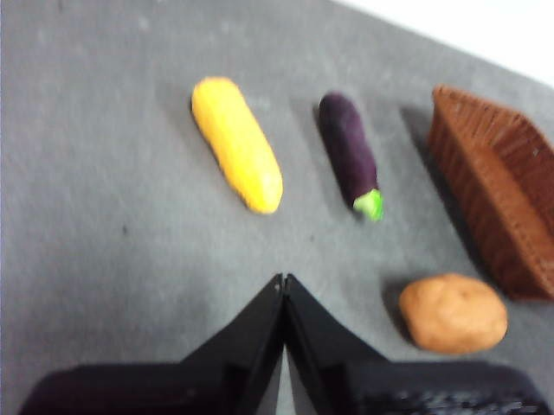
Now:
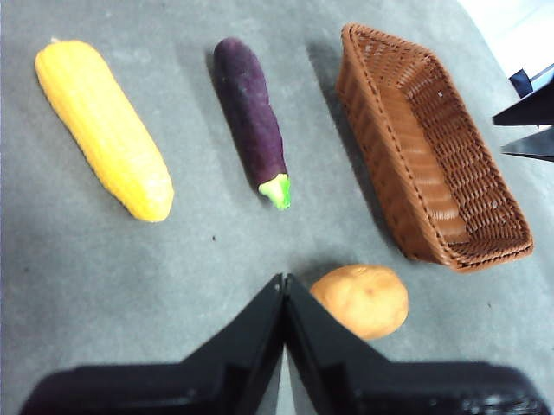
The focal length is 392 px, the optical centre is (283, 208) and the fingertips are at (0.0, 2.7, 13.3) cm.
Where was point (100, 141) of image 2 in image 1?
[233, 146]
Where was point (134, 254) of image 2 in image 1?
[247, 235]
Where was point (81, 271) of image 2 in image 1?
[207, 240]
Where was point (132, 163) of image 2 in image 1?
[255, 162]
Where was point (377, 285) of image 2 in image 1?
[473, 290]
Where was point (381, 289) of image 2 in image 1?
[476, 294]
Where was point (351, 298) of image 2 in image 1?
[444, 297]
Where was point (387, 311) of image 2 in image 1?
[483, 317]
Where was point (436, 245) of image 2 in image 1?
[538, 272]
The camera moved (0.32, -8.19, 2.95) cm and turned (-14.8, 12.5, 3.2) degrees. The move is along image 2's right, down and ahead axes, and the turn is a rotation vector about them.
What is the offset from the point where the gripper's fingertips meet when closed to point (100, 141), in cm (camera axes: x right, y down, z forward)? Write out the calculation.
Same point in image 1: (233, 146)
Lens distortion: small
Without the rotation = (233, 146) rotated by (14.8, -12.5, -3.2) degrees = (127, 34)
Disparity in y = 34 - 141 = -107 px
Pixels from centre = 34 - 208 = -174 px
Depth = (focal length * move down - pixels from centre * move ahead) / disparity = (392 * (-8.19) - (-174) * 2.95) / (-107) = (-3210.48 - (-513.3)) / (-107) = -2697.18 / (-107) = 25.2 cm
Right of the camera = (x - centre x) * depth / focal length = (100 - 283) * 25.2 / 392 = -11.8 cm
Down from the camera = (y - centre y) * depth / focal length = (141 - 208) * 25.2 / 392 = -4.3 cm
From the fingertips = (right, down, depth) - fingertips = (-11.8, -4.3, 25.2) - (0.0, 2.7, 13.3) = (-11.8, -7.0, 11.9) cm
Between the fingers? no
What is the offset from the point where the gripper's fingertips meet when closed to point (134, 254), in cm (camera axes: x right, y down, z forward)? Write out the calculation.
Same point in image 1: (247, 235)
Lens distortion: small
Without the rotation = (247, 235) rotated by (14.8, -12.5, -3.2) degrees = (155, 136)
Disparity in y = 136 - 254 = -118 px
Pixels from centre = 136 - 208 = -72 px
Depth = (focal length * move down - pixels from centre * move ahead) / disparity = (392 * (-8.19) - (-72) * 2.95) / (-118) = (-3210.48 - (-212.4)) / (-118) = -2998.08 / (-118) = 25.4 cm
Right of the camera = (x - centre x) * depth / focal length = (134 - 283) * 25.4 / 392 = -9.7 cm
Down from the camera = (y - centre y) * depth / focal length = (254 - 208) * 25.4 / 392 = 3.0 cm
From the fingertips = (right, down, depth) - fingertips = (-9.7, 3.0, 25.4) - (0.0, 2.7, 13.3) = (-9.7, 0.3, 12.1) cm
Between the fingers? no
